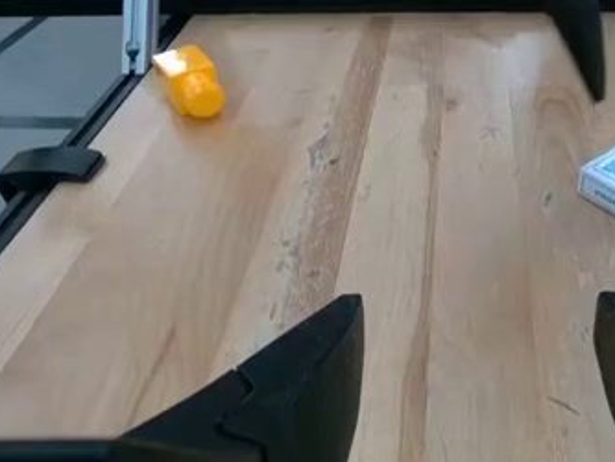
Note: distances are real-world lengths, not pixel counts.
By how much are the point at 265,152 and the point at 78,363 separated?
0.164 metres

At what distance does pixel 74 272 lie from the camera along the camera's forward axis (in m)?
0.332

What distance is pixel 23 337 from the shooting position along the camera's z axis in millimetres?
305

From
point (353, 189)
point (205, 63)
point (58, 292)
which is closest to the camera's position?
point (58, 292)

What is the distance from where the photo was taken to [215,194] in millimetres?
362

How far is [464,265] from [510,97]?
0.164 meters

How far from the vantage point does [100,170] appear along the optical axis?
39.6 centimetres

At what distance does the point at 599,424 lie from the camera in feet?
0.717

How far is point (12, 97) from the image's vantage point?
216.1cm

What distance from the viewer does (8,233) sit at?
1.195ft

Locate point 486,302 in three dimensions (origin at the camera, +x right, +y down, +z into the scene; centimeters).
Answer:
(8.4, 3.3, 27.2)

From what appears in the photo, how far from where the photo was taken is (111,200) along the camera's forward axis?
0.372 m

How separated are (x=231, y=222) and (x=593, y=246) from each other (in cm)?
19.4

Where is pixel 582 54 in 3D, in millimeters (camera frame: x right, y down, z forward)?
(132, -85, 268)

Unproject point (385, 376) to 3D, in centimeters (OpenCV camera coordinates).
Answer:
(3.3, 6.1, 25.3)

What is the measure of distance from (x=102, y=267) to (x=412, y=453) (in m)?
0.190

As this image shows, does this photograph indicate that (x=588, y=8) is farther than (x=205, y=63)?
No

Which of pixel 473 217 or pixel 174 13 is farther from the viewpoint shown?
pixel 174 13

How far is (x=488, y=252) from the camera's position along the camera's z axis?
294mm

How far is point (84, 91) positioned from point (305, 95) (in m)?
1.886

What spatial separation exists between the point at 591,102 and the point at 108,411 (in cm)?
33.3

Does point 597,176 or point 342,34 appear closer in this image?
point 597,176

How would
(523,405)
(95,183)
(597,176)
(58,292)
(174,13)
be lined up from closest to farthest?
(523,405)
(597,176)
(58,292)
(95,183)
(174,13)
